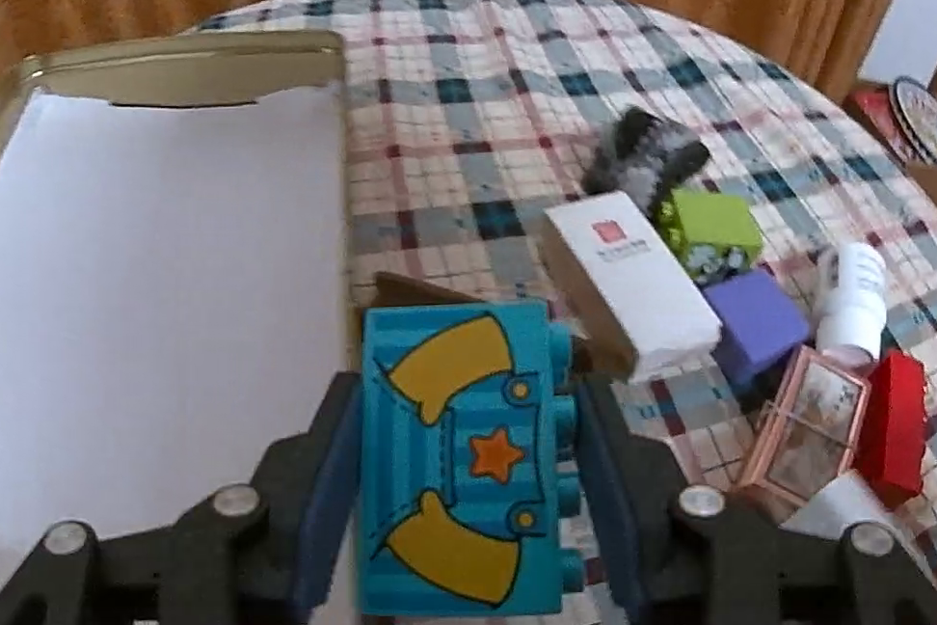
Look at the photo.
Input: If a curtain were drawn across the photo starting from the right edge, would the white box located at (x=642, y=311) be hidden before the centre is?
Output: Yes.
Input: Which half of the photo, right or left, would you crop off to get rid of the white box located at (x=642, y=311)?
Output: Right.
